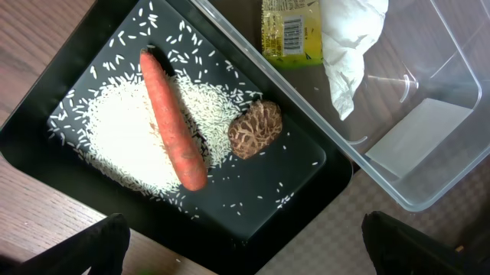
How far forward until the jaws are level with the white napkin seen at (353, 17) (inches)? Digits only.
6.8

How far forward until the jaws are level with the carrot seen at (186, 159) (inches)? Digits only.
5.0

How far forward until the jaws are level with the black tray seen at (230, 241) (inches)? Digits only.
5.9

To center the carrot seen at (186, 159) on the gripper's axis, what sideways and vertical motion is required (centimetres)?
5.5 left and 4.7 down

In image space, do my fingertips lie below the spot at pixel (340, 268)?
no

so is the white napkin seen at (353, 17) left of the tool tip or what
no

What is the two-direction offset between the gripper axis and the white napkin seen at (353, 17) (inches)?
3.7 right and 2.8 up

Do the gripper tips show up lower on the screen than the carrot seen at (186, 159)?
yes

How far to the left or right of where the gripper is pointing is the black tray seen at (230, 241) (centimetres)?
1.9 left

